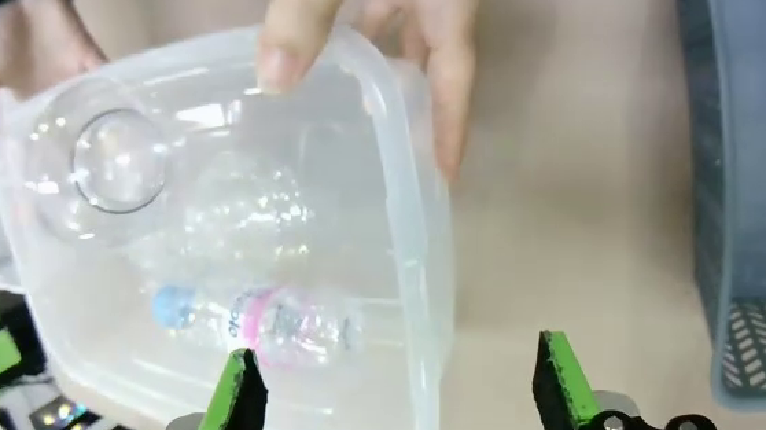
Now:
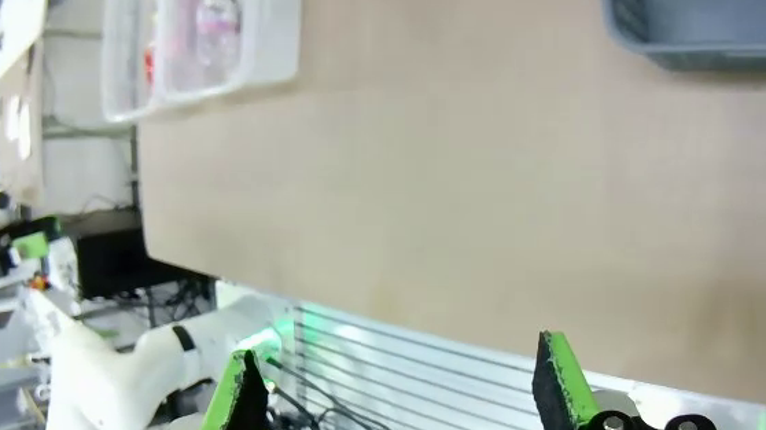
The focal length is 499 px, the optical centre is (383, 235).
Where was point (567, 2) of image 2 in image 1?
[598, 206]
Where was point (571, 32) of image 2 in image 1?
[600, 246]
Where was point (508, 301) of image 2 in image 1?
out of view
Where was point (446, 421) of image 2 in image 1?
out of view
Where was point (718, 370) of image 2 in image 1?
out of view
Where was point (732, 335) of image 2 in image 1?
out of view
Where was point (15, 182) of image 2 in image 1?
out of view
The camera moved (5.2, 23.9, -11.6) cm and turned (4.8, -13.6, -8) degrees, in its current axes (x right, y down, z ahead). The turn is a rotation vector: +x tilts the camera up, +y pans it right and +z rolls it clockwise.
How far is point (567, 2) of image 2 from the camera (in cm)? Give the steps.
In image 1: (598, 206)
Lens distortion: too large to triangulate
Depth ≈ 39.0 cm
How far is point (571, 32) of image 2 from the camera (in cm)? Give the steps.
In image 1: (600, 246)
Lens distortion: too large to triangulate
Depth ≈ 39.4 cm
